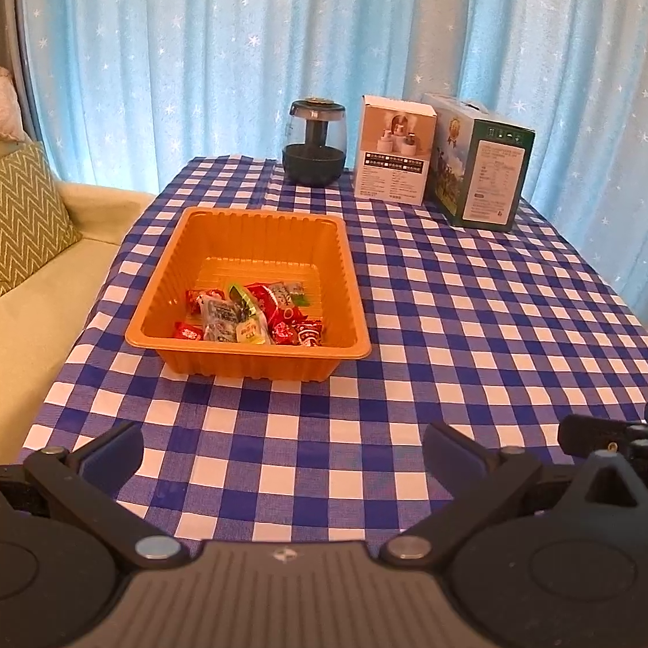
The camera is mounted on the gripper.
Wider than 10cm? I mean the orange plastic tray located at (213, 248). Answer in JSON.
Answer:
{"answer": true}
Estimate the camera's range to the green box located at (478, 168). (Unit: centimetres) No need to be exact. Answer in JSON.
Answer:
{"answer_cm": 65}
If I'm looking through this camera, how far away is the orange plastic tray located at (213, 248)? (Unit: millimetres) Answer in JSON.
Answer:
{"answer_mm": 577}
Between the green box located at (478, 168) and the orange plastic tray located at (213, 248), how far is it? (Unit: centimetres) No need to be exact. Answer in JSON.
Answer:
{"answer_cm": 46}
